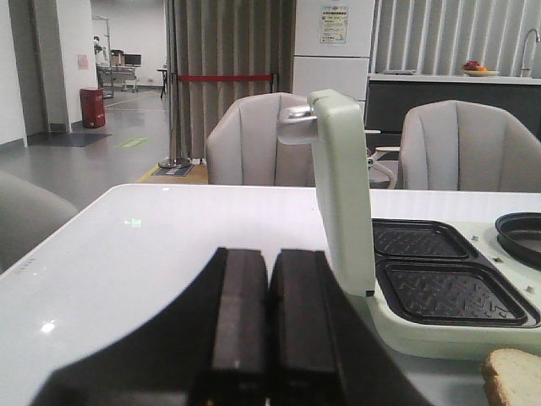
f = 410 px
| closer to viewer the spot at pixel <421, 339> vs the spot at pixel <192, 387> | the spot at pixel <192, 387> |
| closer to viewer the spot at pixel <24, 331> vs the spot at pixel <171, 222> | the spot at pixel <24, 331> |
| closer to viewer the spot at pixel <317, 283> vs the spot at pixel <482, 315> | the spot at pixel <317, 283> |
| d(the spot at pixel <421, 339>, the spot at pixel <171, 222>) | 0.49 m |
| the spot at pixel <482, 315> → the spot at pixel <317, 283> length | 0.36 m |
